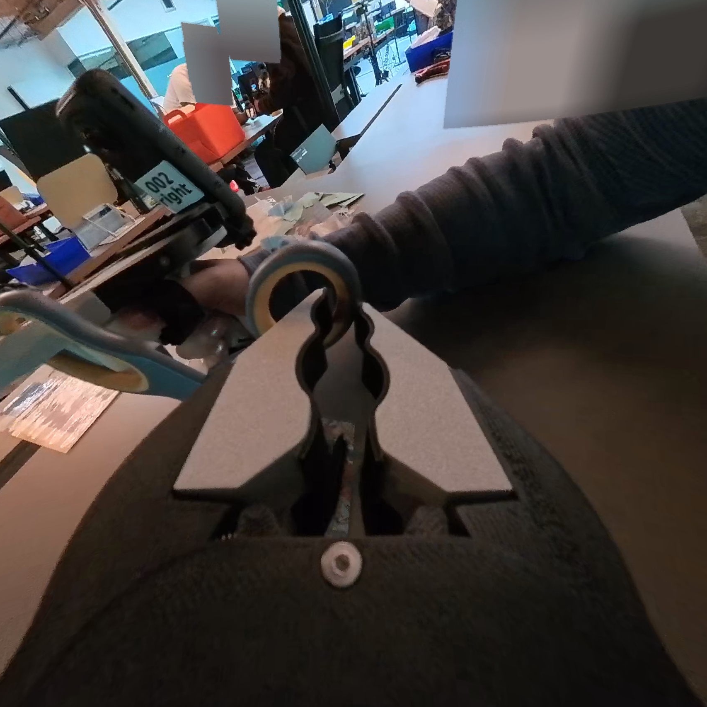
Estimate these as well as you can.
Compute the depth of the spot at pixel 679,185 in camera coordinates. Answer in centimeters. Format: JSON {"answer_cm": 21.3}
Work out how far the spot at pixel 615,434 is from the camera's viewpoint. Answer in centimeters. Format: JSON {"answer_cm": 18.4}
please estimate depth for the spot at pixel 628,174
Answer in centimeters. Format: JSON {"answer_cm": 21.7}
